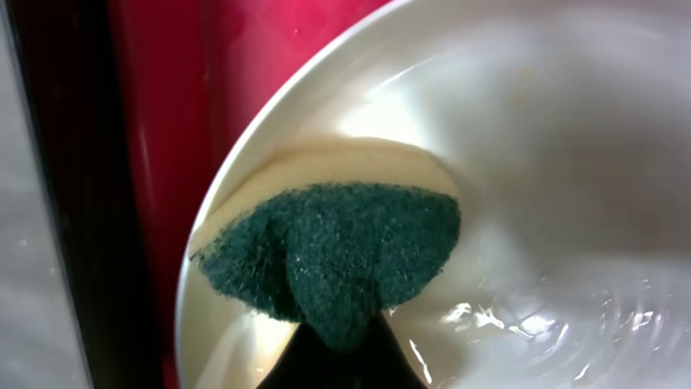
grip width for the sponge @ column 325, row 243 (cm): 5
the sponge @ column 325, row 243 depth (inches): 3
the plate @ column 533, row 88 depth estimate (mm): 83
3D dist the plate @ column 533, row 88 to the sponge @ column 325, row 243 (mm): 61
